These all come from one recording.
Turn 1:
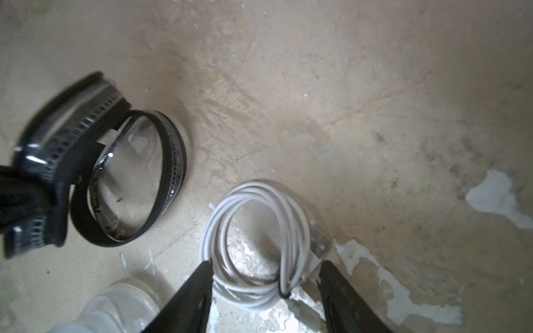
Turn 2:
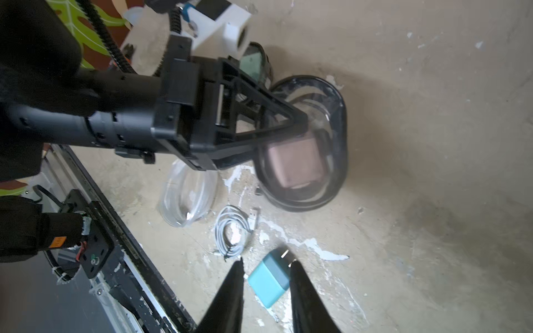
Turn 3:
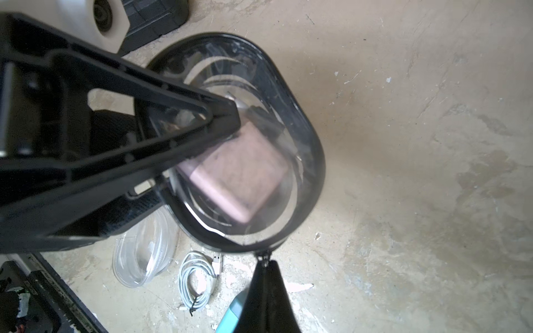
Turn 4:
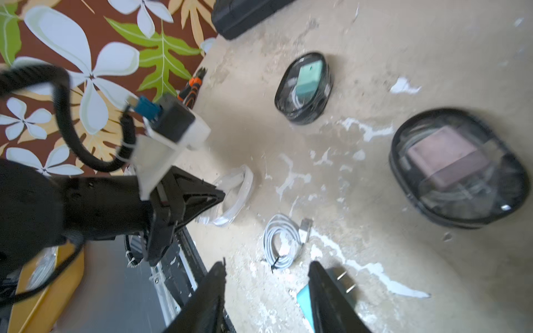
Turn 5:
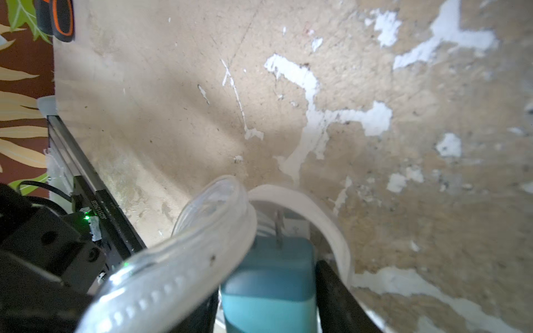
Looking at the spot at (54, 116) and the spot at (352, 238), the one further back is the spot at (54, 116).
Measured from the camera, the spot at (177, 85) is 16 cm away.
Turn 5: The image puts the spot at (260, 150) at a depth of 12 cm.
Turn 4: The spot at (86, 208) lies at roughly 16 cm from the camera.
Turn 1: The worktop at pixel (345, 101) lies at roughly 11 cm from the camera.
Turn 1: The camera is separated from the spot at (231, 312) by 12 cm.
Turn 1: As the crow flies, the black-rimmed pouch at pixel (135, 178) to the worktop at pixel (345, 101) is 16 cm.
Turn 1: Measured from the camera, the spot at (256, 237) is 12 cm away.
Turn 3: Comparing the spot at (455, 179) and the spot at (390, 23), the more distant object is the spot at (390, 23).
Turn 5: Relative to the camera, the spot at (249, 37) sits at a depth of 11 cm.
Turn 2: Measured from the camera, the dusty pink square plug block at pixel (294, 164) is 15 cm away.
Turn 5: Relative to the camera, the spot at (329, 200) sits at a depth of 10 cm.
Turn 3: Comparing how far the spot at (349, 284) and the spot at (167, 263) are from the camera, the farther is the spot at (167, 263).
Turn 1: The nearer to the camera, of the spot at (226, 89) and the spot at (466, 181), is the spot at (466, 181).
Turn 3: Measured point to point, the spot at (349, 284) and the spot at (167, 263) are 26 cm apart.
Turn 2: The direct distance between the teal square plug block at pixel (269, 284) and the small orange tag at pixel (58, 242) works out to 40 cm.
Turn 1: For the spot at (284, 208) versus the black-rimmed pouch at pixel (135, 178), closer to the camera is the spot at (284, 208).
